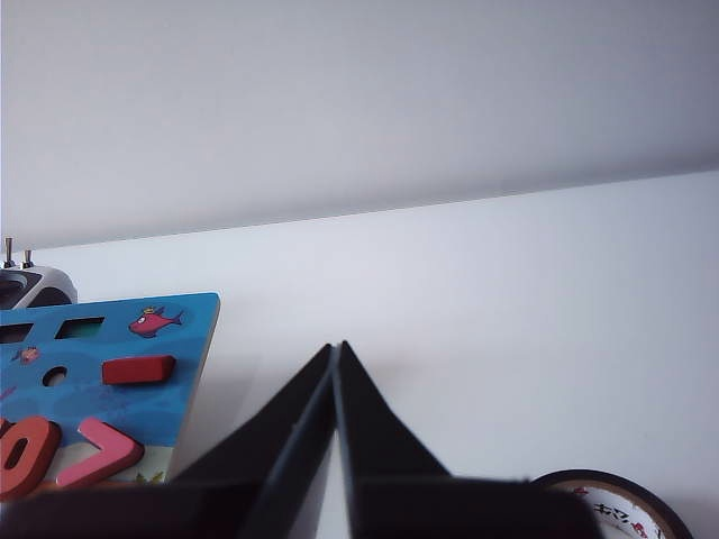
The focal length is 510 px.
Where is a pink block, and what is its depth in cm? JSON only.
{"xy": [120, 451], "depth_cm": 22.8}
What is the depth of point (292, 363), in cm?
36.3
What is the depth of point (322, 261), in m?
0.493
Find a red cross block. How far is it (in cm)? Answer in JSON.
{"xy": [140, 370], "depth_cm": 25.9}
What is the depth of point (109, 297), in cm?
49.1
